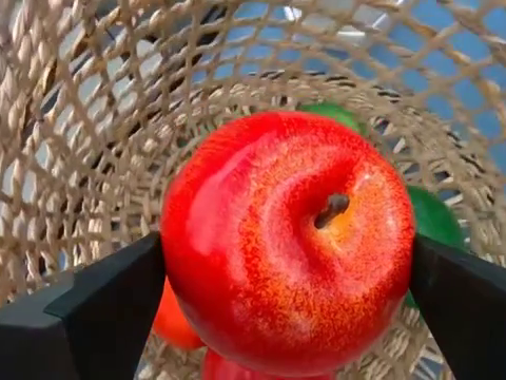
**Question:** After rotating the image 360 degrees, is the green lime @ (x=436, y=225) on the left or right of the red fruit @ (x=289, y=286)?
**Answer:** Right.

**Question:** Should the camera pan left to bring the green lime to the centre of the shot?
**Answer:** No.

